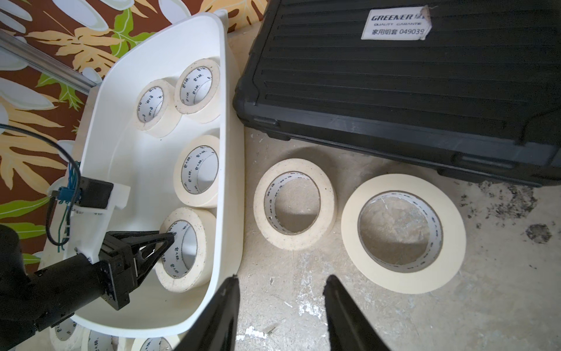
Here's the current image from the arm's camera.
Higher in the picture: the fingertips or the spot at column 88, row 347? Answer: The fingertips are higher in the picture.
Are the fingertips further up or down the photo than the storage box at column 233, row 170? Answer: The fingertips are further down in the photo.
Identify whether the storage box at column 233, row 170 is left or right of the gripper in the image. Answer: Left for the storage box at column 233, row 170.
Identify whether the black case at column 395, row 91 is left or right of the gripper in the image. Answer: Right for the black case at column 395, row 91.
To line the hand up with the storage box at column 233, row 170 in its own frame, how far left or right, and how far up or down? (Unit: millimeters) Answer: Move 65 mm left and 28 mm down.
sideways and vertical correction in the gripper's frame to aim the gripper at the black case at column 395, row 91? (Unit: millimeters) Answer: The gripper should go 121 mm right and 69 mm up.
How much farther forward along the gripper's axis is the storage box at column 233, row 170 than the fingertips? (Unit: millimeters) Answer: 182 mm in the pointing direction.
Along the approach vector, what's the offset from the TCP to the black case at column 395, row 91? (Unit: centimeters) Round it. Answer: 16 cm more.
